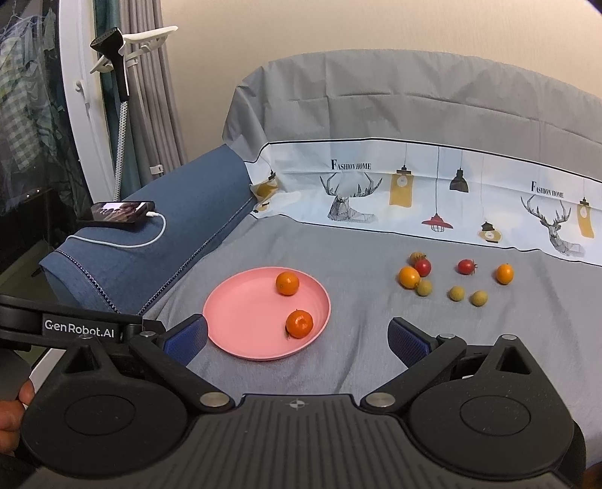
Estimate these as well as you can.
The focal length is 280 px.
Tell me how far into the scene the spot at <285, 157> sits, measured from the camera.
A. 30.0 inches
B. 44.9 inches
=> A.
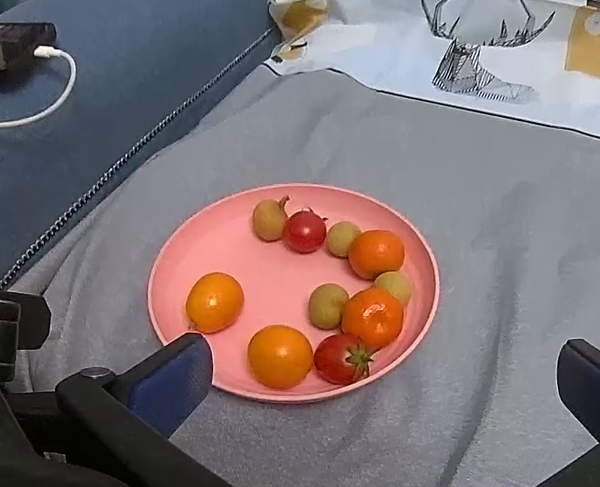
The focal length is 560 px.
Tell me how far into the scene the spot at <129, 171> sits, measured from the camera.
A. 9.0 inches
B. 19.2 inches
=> B.
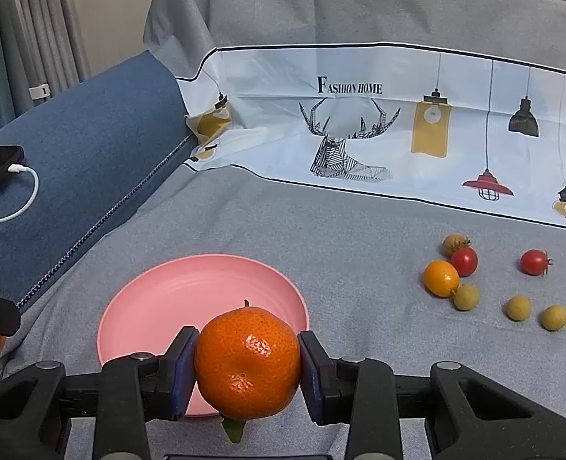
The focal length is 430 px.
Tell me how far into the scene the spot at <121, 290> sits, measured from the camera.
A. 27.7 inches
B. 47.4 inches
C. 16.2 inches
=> C.
